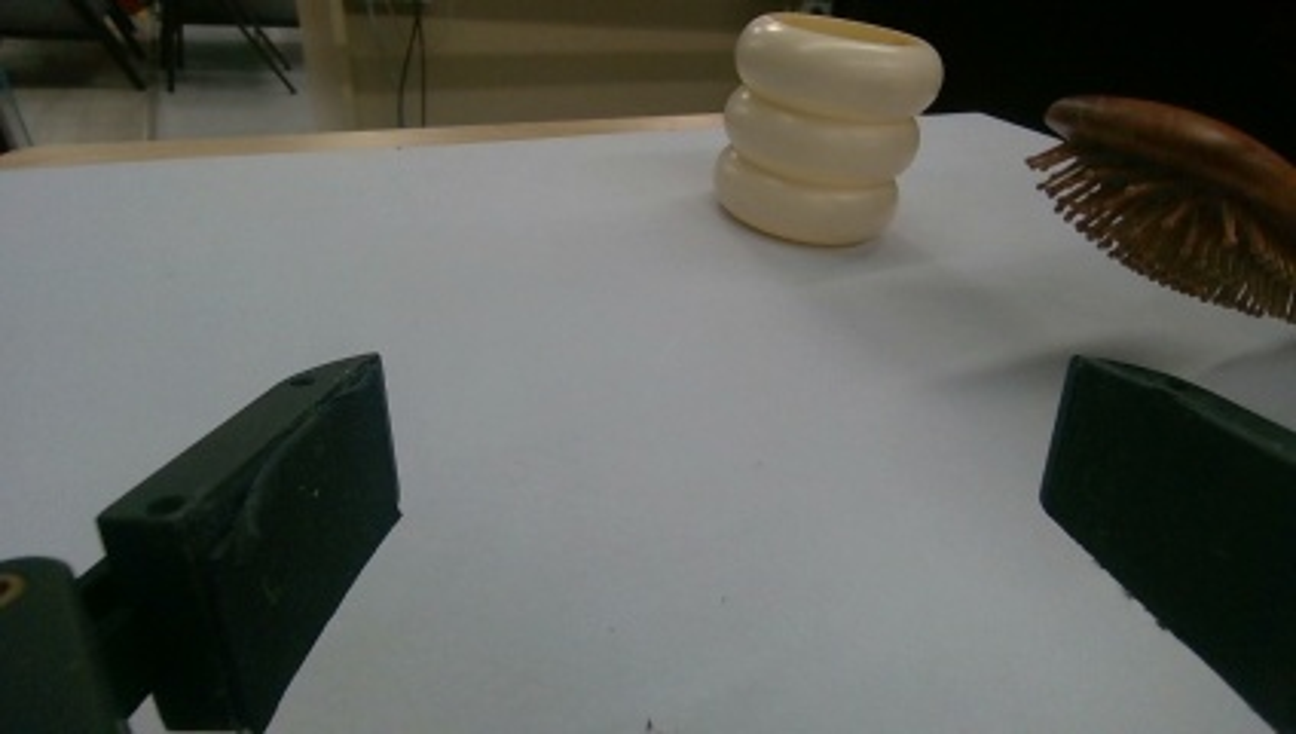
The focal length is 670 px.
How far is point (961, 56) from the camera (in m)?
1.302
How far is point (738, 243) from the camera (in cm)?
34.9
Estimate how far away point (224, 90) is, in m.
2.763
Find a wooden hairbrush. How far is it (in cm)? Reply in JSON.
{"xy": [1169, 185], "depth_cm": 22.5}
